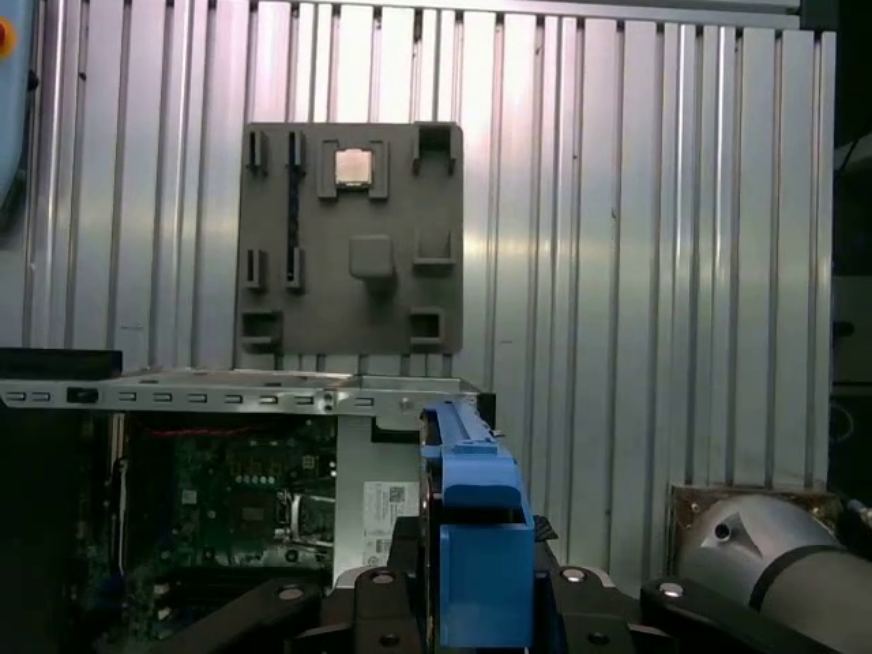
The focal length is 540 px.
Distance of the green motherboard from the lens?
(1) 49.1 centimeters
(2) 76.0 centimeters
(1)
Distance of the silver arm joint from the lens?
(1) 44.1 centimeters
(2) 89.2 centimeters
(1)
Distance of the disk from the lens?
(1) 2.7 centimeters
(2) 1.3 centimeters
(3) 5.8 centimeters
(4) 12.1 centimeters
(4)
Distance of the small square chip from the lens?
(1) 49.9 centimeters
(2) 96.9 centimeters
(3) 13.2 centimeters
(4) 25.7 centimeters
(1)
Distance of the grey power-supply box from the lens?
(1) 7.3 centimeters
(2) 35.4 centimeters
(3) 3.3 centimeters
(4) 16.1 centimeters
(2)
Distance of the open computer case from the lens?
(1) 48.1 centimeters
(2) 33.8 centimeters
(2)
distance camera the ribbed metal table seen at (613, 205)
(1) 52.9 centimeters
(2) 28.5 centimeters
(1)
